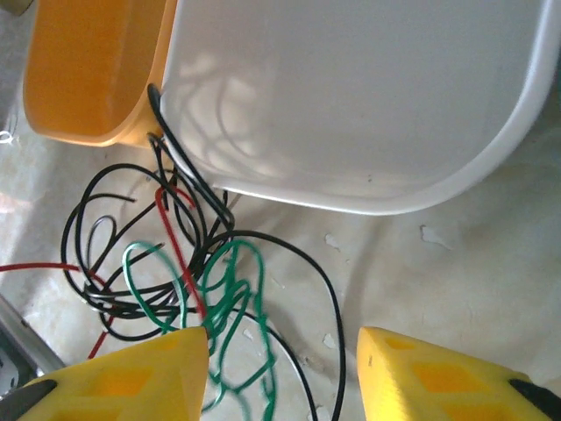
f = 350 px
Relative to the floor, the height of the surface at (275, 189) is 2.5 inches.
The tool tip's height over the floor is 3.8 inches.
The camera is 7.0 inches above the floor.
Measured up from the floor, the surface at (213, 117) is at 1.4 inches.
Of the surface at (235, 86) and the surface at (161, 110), the surface at (235, 86) is lower.
